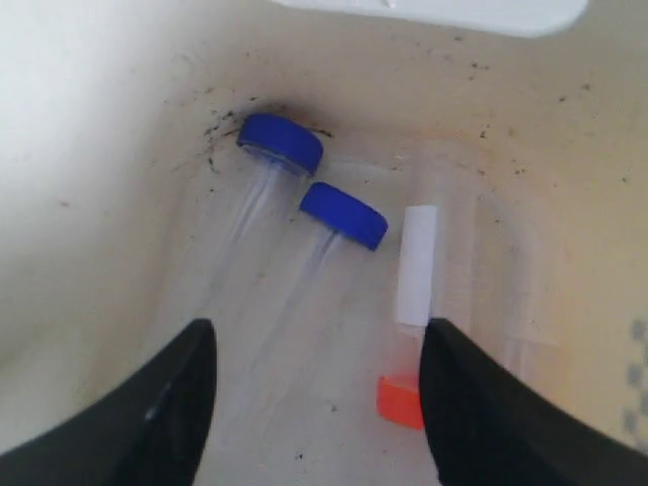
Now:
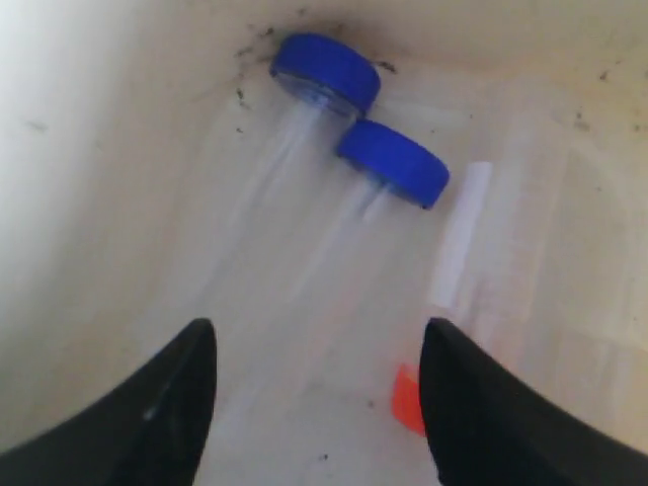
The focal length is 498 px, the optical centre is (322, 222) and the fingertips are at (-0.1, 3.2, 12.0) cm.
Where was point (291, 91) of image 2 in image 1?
[252, 158]
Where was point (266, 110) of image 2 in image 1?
[233, 174]
